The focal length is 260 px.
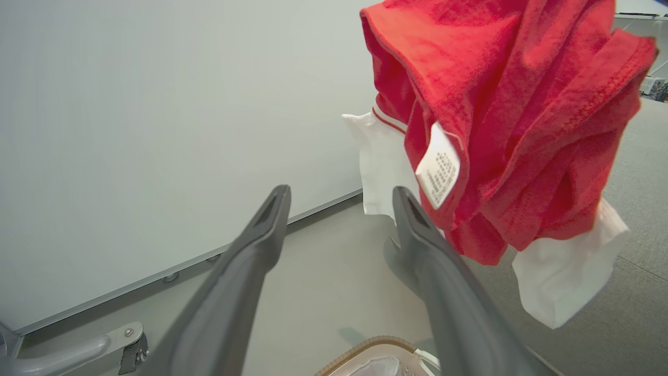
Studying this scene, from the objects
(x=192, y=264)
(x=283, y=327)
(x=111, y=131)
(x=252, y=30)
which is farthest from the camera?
(x=192, y=264)

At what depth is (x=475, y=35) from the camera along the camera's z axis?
13.2cm

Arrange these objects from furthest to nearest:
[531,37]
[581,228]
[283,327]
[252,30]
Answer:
[283,327], [252,30], [581,228], [531,37]

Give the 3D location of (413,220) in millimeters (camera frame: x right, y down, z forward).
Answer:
(26, 15, 87)

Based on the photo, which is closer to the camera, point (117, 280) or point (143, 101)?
point (143, 101)

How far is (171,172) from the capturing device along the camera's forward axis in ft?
1.653

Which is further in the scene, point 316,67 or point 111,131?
point 316,67

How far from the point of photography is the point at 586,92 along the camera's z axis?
10.5 centimetres

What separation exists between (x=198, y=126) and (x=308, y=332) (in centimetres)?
48.8

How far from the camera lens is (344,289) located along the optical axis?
633 millimetres

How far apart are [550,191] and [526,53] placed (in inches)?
3.12

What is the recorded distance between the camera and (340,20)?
0.571 meters

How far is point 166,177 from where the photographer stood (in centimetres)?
50.0

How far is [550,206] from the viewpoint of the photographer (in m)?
0.150

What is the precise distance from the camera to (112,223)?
477mm

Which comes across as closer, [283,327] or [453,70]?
[453,70]

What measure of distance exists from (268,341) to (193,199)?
1.132ft

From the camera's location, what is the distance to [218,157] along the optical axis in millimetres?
546

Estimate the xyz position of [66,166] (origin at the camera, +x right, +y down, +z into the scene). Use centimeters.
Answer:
(-45.2, -1.8, 39.9)

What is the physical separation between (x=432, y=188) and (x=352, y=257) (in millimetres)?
637

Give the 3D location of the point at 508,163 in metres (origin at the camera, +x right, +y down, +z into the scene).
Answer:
(0.091, -0.007, 0.132)

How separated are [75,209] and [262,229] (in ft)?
1.872

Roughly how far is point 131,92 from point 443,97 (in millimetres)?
501
